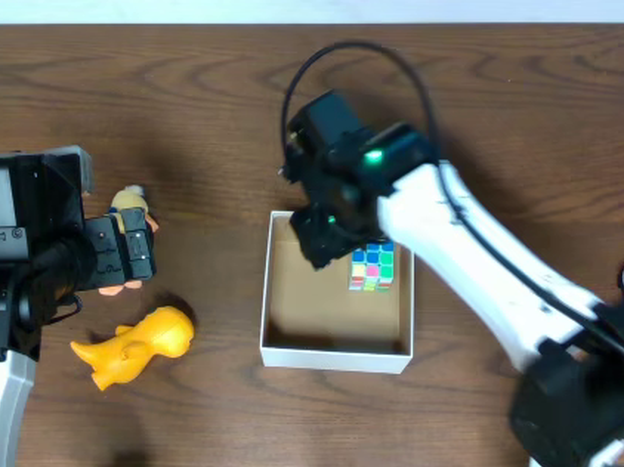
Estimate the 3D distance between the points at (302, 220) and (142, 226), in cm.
18.1
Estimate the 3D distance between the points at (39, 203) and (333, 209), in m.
0.294
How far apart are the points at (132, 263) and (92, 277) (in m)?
0.038
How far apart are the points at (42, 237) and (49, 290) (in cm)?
8.6
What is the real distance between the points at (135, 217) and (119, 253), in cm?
4.0
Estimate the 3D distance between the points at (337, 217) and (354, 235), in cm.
3.2
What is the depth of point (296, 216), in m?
0.726
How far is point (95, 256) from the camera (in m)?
0.611
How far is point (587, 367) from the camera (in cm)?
50.5
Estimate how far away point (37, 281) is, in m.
0.467
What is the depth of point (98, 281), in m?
0.617
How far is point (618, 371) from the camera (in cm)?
49.1
